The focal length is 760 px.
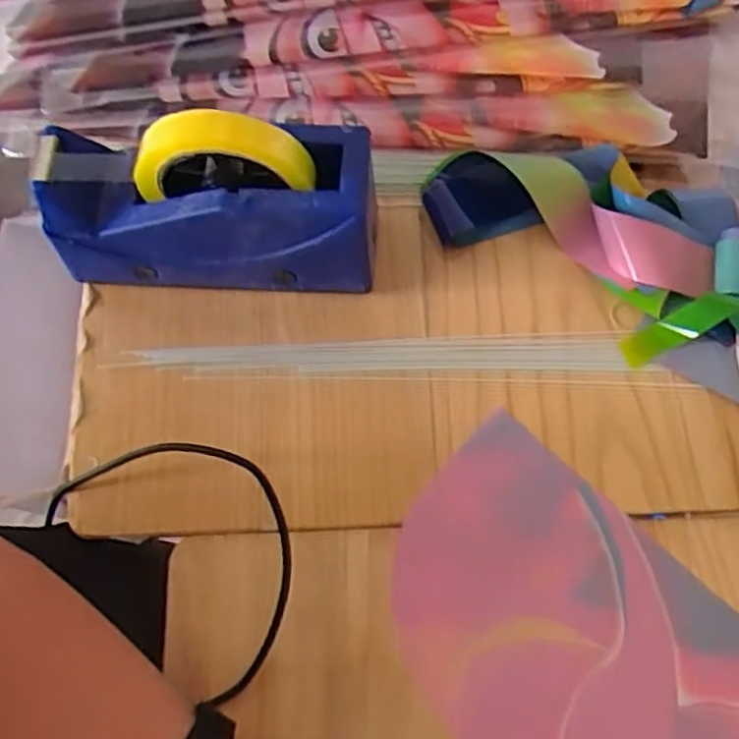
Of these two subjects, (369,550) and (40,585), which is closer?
(40,585)

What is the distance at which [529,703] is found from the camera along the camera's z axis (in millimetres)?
430

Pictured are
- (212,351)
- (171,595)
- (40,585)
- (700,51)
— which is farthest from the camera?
(700,51)

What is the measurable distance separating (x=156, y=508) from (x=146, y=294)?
0.145 m

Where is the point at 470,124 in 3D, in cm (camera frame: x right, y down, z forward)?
(7.1, -17.3, 53.9)

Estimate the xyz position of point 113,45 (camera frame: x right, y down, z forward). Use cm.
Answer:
(-18.0, -22.8, 53.8)

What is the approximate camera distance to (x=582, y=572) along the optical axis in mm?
455

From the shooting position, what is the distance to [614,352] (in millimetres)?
502

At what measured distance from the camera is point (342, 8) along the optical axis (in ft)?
1.774

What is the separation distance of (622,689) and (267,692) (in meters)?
0.201

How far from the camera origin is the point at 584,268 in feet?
1.713

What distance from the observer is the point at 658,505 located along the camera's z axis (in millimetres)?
468

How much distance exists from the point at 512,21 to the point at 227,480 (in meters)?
0.374

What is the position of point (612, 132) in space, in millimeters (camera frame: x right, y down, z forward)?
(171, -167, 536)

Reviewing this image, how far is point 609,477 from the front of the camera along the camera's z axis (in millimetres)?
472

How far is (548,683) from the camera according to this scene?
43.4 centimetres

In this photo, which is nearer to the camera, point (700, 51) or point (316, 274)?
point (316, 274)

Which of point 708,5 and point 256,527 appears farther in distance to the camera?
point 708,5

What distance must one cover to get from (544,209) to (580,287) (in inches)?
2.29

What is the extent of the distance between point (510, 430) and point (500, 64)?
0.260m

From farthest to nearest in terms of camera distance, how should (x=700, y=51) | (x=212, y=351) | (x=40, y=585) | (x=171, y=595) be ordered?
(x=700, y=51) > (x=212, y=351) > (x=171, y=595) > (x=40, y=585)

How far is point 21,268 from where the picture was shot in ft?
1.936

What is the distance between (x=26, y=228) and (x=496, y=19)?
377 millimetres
